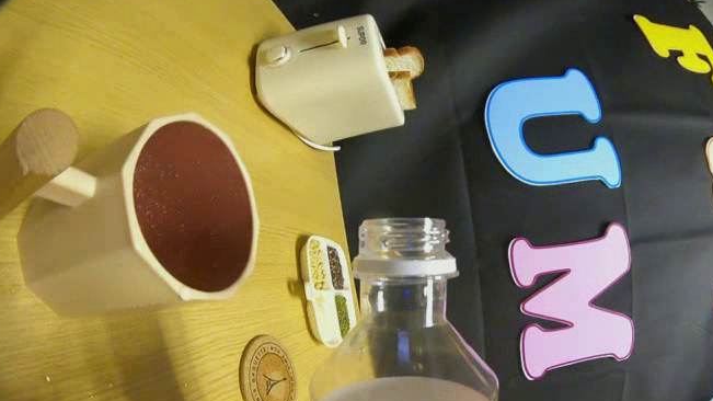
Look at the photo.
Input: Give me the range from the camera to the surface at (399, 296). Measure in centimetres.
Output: The depth is 9.9 centimetres.
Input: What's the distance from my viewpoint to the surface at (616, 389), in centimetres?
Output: Looks like 55.3 centimetres.
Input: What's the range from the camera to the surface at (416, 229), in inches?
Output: 4.0 inches, roughly.
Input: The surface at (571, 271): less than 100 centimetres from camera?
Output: yes
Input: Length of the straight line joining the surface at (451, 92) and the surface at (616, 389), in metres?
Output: Roughly 0.900 metres in a straight line.
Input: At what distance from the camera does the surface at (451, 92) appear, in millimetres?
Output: Roughly 799 millimetres.
